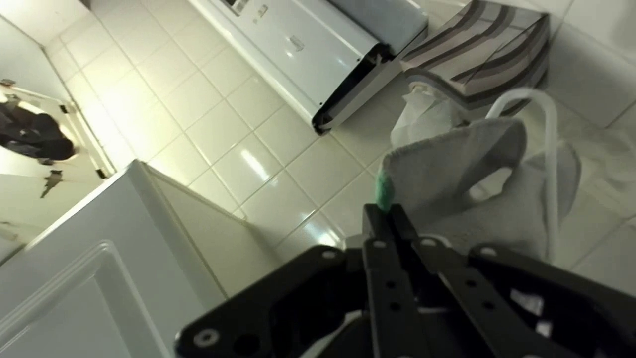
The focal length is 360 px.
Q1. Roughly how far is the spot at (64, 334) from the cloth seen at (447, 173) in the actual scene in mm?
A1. 380 mm.

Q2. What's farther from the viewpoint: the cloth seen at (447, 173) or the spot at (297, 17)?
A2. The spot at (297, 17).

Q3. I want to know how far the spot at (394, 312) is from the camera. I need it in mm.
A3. 86 mm.

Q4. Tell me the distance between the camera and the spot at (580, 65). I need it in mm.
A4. 434 mm.

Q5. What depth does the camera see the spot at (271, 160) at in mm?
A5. 713 mm.

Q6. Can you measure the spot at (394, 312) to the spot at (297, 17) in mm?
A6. 650 mm.

